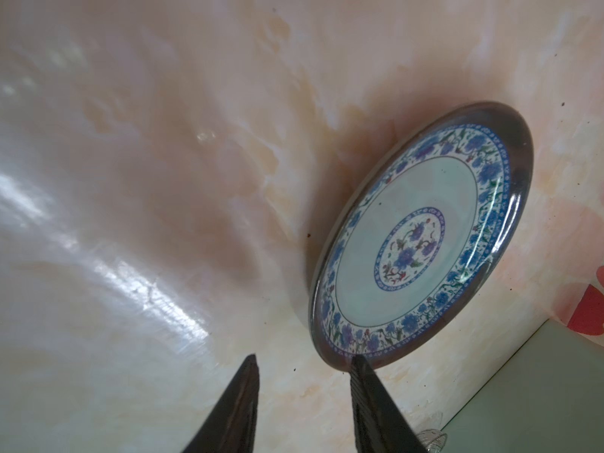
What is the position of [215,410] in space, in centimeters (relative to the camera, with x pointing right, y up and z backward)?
(-2.3, -4.6, -6.8)

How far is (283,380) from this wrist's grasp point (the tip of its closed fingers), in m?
0.075

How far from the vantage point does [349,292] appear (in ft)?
0.466

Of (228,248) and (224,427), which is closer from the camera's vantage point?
(224,427)

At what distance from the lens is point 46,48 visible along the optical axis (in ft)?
0.186

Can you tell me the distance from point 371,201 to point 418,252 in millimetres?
62

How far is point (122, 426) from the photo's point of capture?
11.7 centimetres

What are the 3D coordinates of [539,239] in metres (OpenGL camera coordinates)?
(0.243, -0.012, -0.254)

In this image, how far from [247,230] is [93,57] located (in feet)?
0.205

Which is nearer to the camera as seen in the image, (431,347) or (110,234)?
(110,234)

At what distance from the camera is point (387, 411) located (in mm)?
67

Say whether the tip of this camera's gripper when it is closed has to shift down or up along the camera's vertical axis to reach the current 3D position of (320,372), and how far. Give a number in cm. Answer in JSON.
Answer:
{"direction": "down", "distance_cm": 4.3}

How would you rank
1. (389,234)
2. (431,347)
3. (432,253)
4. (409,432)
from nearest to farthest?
(409,432)
(389,234)
(432,253)
(431,347)

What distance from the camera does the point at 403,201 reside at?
0.129 metres

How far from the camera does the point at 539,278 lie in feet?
1.026

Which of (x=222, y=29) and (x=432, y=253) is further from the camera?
(x=432, y=253)

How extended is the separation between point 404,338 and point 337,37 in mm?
175

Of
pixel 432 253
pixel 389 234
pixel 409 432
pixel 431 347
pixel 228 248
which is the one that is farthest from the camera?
pixel 431 347

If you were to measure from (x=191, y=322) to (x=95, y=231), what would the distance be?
0.050 metres

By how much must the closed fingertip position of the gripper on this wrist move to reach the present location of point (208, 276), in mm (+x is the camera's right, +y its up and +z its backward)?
(-38, 31, -6)

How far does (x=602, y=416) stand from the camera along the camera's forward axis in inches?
13.93

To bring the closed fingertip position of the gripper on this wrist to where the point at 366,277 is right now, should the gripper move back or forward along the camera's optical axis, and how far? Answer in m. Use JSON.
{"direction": "forward", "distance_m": 0.048}

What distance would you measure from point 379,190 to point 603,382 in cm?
53.4

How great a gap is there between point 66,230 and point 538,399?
1.981 feet

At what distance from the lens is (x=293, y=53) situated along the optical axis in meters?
0.079

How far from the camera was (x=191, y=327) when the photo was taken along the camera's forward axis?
10.9cm

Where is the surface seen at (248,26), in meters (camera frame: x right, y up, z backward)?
(-0.015, 0.053, -0.071)
